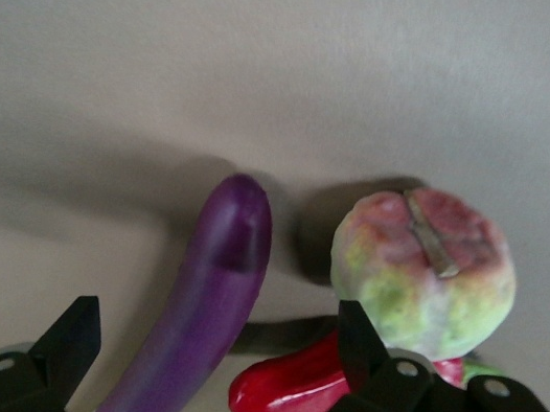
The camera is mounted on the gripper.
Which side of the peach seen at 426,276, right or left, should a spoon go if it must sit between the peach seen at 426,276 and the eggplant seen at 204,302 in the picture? left
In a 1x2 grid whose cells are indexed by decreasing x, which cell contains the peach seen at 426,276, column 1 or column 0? column 0
